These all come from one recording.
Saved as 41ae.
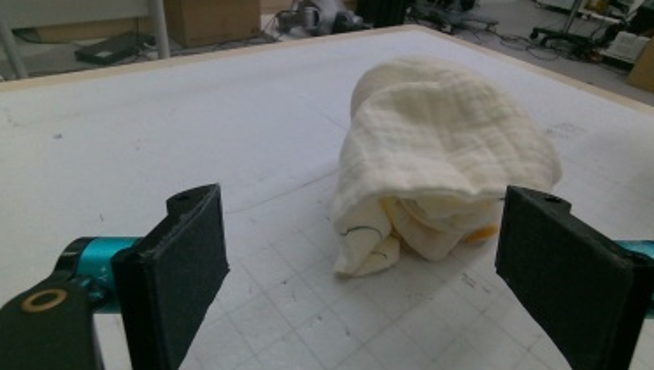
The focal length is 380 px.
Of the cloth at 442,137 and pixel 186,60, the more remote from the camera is pixel 186,60.
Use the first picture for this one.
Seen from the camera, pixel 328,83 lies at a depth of 0.391 m.
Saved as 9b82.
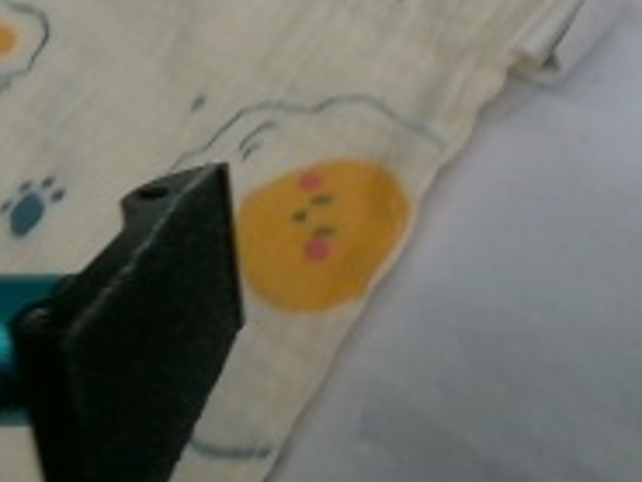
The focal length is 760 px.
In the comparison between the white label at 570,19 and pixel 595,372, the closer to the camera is pixel 595,372.
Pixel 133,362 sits 0.079 m from the camera.
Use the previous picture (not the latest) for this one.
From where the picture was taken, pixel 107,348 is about 0.152 m away.
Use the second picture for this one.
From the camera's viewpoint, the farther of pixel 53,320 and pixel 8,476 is pixel 8,476.
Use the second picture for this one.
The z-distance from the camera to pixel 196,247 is 0.096 m.
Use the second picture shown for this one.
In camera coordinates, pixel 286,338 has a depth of 0.145 m.
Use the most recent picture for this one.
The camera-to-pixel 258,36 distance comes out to 0.182 m.
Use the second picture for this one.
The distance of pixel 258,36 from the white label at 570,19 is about 0.074 m.
